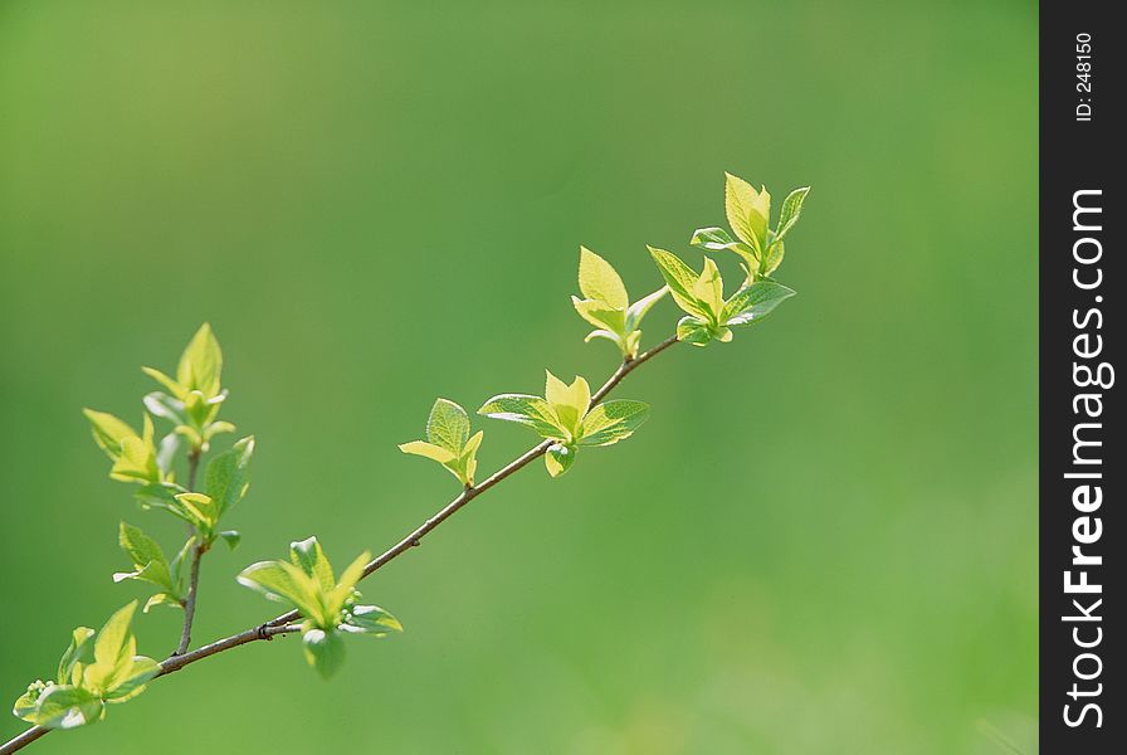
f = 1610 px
> Along the viewing direction, how far away is the yellow-green leaf near column 746, row 210?
Looks like 16.1 in.
> Are the camera and the tree branch near column 195, row 560 separated by more than 34 in?
no
> What distance is the pale green leaf near column 523, row 413 from the camera at?
Roughly 15.6 in from the viewpoint.
> Tell me the distance from the camera to the small sprout near column 569, row 419.
Looks like 15.6 in.
> How far into the scene is the spot at pixel column 577, row 430, counting from the camera?
It's 15.7 in away.
> Estimate the distance from the camera to the spot at pixel column 181, row 425.
Estimated at 16.4 in.
> From the camera, how far is the spot at pixel column 562, row 418?
About 15.6 in from the camera.
